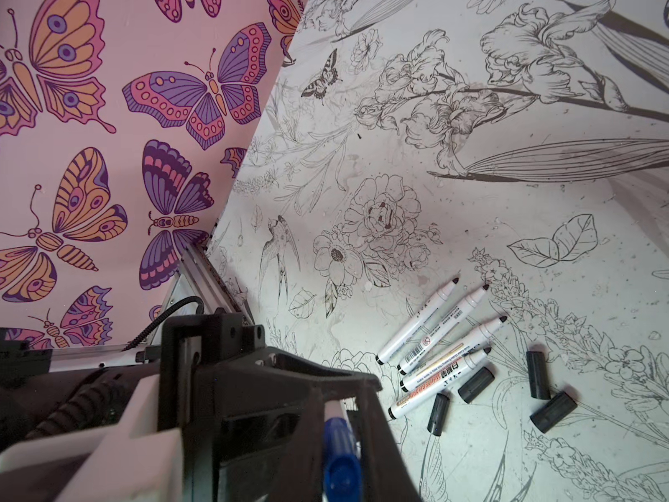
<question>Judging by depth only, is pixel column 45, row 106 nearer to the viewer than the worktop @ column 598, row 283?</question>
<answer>No.</answer>
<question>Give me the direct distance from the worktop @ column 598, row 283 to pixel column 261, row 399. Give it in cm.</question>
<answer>26.8 cm.</answer>
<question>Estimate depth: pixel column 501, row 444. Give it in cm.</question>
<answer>25.3 cm.</answer>
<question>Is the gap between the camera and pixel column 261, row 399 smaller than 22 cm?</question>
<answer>Yes.</answer>
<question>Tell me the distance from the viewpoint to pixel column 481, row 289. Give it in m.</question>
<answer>0.270 m.</answer>
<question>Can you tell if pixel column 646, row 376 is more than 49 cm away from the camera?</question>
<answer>No.</answer>
